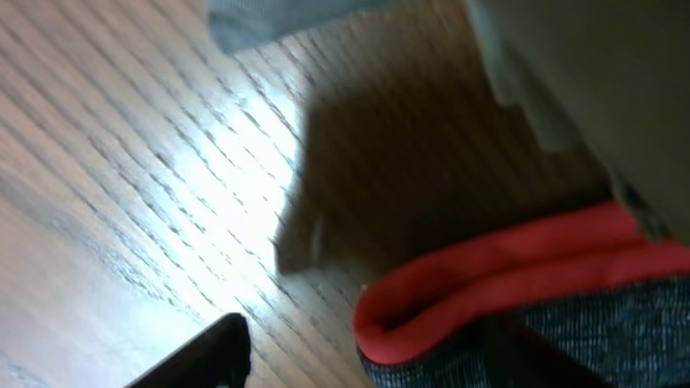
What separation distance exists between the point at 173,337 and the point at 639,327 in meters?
0.12

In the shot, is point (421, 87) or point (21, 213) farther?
point (21, 213)

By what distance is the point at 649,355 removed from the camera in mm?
93

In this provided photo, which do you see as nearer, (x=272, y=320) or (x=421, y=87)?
(x=421, y=87)

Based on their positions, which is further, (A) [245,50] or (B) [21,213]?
(B) [21,213]

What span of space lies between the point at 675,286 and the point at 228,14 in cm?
11.5

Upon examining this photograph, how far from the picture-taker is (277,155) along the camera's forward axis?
3.78 inches

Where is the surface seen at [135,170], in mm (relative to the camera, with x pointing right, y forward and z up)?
(-51, 102, 6)

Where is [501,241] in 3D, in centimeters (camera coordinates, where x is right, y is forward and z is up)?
(3.7, 9.2, -1.1)

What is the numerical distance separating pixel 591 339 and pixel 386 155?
0.07m

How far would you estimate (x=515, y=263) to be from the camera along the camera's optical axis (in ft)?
0.30

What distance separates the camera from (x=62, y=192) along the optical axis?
106 millimetres

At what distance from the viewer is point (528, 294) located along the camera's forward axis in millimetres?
91

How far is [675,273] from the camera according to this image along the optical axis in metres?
0.09

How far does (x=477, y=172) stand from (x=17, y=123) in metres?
0.11

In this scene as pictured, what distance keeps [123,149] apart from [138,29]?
2.9cm

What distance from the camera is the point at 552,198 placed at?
0.304 ft

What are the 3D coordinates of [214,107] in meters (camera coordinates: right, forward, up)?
(-0.029, 0.093, 0.020)

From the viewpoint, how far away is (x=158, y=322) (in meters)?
0.12

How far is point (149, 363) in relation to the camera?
0.420 feet

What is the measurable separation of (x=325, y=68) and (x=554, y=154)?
5.5 centimetres
